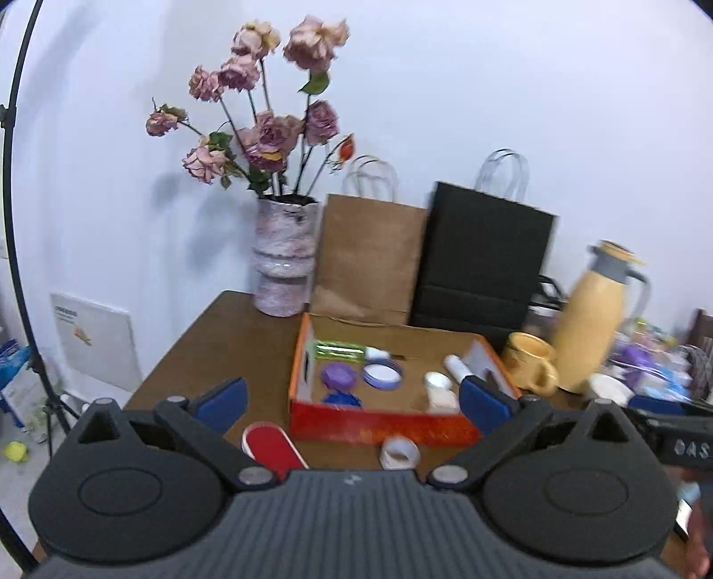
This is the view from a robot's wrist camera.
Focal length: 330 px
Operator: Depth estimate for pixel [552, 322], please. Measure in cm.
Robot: 65.3 centimetres, roughly.
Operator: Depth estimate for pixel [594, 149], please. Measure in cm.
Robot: 60.2 centimetres, roughly.
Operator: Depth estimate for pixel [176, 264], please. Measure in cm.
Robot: 77.0 centimetres, roughly.
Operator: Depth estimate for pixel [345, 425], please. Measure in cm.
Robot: 38.4 centimetres, roughly.
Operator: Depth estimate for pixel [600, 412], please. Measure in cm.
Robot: 7.4 centimetres, roughly.
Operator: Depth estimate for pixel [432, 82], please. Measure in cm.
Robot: 58.2 centimetres, roughly.
